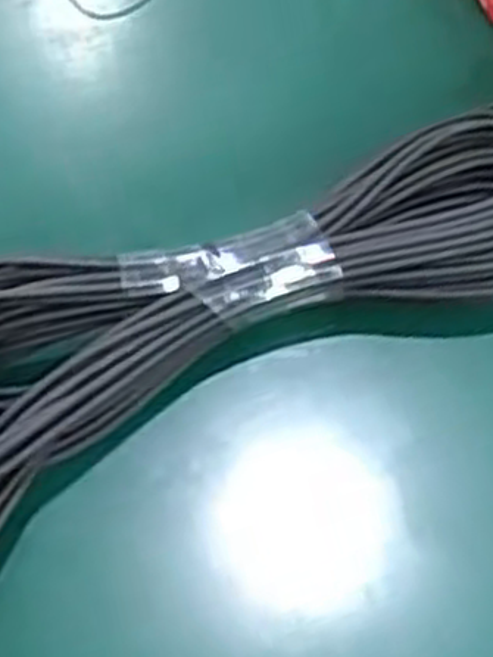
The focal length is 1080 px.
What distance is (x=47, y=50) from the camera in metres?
0.848

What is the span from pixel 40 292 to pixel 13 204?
0.241 meters

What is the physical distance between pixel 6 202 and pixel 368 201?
1.057 feet

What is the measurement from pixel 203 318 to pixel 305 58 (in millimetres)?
288

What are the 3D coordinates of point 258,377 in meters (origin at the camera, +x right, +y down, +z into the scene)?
(0.008, 0.031, 0.688)

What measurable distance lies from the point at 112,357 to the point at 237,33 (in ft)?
1.094

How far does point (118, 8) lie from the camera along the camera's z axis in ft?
2.798

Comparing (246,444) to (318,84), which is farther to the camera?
(318,84)

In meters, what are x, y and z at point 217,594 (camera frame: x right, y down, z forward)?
(-0.017, 0.153, 0.646)

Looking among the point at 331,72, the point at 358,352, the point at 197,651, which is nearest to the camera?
the point at 197,651

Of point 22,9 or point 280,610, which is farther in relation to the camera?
point 22,9

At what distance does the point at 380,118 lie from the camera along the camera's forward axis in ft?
2.761

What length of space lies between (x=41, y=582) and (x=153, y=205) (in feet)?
1.127

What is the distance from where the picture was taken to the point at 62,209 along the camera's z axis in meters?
0.869

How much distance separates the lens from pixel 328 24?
85.2 centimetres

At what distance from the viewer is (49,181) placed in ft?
2.851

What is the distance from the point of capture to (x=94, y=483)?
25.85 inches

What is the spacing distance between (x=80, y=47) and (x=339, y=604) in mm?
471

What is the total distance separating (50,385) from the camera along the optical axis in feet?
2.092

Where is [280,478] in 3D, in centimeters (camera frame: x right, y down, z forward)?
(2.1, 9.0, 67.1)

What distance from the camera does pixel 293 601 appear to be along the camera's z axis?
646mm

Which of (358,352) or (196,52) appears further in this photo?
(196,52)

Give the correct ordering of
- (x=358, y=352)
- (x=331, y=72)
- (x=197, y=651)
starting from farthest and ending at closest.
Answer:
(x=331, y=72) > (x=358, y=352) > (x=197, y=651)
